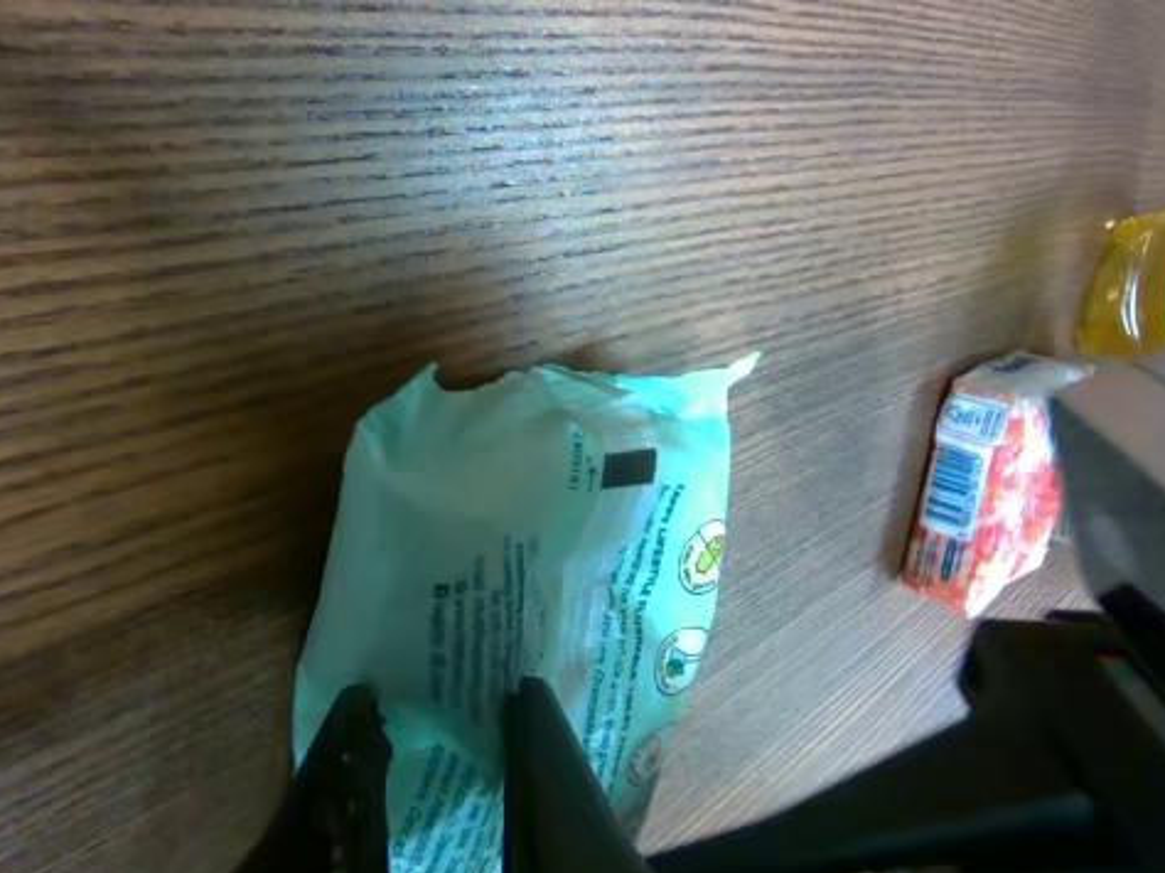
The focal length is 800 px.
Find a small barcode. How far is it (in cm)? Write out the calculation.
Pixel: (959, 463)
Opposite edges: (945, 533), (964, 447)
Size in pixels = sqrt((964 - 945)**2 + (533 - 447)**2) = 88 px
True size ~ 2.8 cm
Depth = focal length * true size / size in pixels = 800 * 2.8 / 88 = 25.5 cm
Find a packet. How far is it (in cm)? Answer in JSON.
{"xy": [527, 544], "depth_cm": 10.1}
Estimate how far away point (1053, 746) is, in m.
0.123
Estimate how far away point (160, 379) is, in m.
0.089
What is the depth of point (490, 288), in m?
0.115
